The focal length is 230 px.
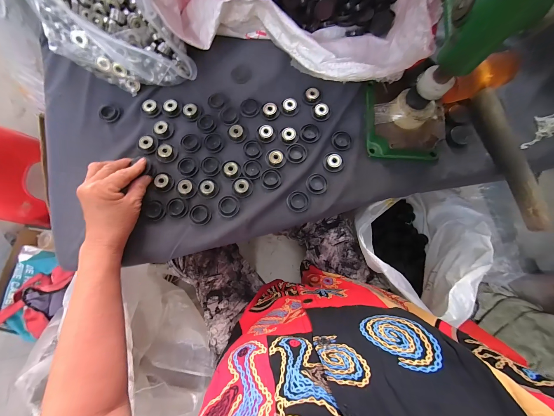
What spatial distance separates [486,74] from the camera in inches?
14.38

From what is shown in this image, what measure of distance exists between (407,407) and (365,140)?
0.340m

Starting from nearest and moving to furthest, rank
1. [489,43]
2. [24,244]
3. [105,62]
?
[489,43] < [105,62] < [24,244]

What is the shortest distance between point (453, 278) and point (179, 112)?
1.995 feet

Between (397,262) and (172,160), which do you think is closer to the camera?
(172,160)

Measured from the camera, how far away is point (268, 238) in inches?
33.37

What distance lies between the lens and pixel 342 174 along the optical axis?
0.377 meters

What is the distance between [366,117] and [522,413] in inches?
14.84

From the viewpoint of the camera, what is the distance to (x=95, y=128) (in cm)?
39.4

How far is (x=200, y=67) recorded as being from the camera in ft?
1.342

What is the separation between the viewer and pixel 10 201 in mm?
705

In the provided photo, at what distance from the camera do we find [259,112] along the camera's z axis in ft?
1.313

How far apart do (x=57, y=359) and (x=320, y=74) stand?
1.702 ft

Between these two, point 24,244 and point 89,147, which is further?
point 24,244

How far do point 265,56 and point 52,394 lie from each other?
54.8cm

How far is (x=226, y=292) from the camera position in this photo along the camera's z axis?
17.15 inches

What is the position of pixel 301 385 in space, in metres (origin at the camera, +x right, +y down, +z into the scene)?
(0.021, 0.155, 0.204)

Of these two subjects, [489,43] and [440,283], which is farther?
[440,283]

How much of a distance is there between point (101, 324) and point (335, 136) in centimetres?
42.0

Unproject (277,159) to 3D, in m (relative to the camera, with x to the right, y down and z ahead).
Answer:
(0.000, -0.078, 0.379)

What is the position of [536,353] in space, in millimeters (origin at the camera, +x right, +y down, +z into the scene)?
(874, 488, 785)

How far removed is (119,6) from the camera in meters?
0.376

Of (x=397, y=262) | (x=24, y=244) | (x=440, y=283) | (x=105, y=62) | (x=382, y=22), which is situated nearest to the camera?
(x=105, y=62)
